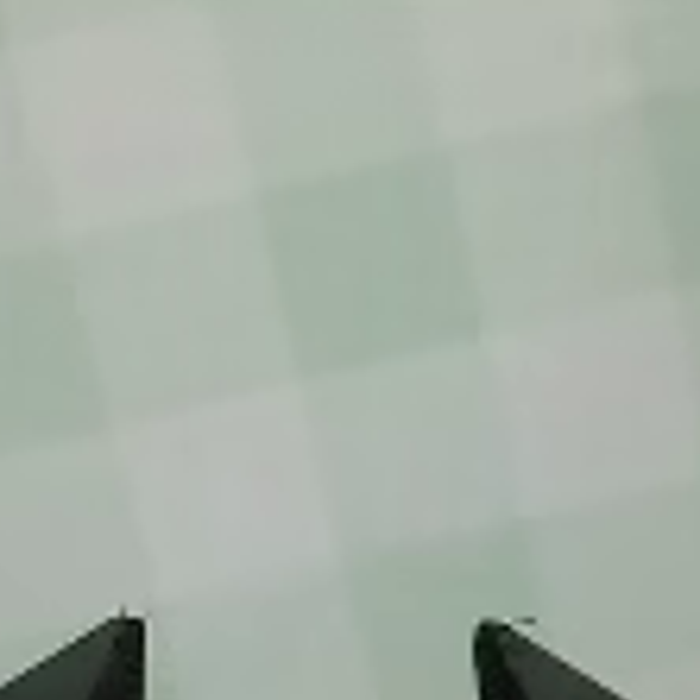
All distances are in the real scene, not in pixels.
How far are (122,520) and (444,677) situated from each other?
0.250 ft

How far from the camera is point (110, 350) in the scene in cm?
31.0

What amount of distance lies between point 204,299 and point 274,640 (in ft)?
0.241

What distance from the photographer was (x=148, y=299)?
309 mm

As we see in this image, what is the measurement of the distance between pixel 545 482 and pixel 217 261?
8.2 centimetres

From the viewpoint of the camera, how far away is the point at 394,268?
0.311 m

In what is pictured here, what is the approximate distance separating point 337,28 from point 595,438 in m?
0.099

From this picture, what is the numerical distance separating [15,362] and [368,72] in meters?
0.092

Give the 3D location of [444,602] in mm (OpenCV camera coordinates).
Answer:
(20, 54, 319)

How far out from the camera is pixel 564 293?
1.027ft

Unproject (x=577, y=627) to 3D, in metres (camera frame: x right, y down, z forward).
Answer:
(0.048, 0.059, 0.322)

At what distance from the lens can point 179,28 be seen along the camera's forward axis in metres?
0.303

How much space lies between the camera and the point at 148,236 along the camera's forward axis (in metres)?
0.308

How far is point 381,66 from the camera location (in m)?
0.306

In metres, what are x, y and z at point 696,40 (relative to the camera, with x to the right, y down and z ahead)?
(0.069, -0.062, 0.308)

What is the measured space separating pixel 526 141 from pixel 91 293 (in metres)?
0.093

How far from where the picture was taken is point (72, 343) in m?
0.309

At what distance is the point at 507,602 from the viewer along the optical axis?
320 mm
